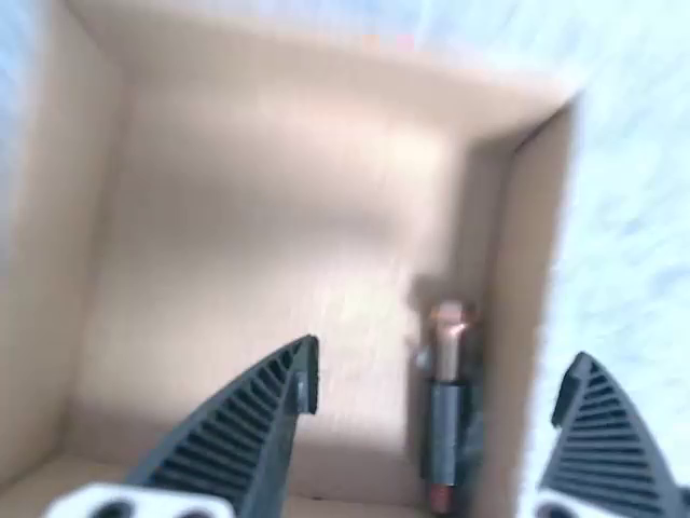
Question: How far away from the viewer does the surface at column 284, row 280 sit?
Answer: It's about 18.4 cm away.

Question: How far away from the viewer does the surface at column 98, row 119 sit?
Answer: It's about 17.8 cm away.

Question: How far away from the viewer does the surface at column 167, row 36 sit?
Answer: It's about 15.5 cm away.

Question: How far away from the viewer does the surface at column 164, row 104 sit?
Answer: It's about 18.2 cm away.

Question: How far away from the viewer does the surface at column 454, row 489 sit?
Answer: It's about 17.3 cm away.

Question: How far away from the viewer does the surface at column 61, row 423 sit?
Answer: It's about 17.6 cm away.

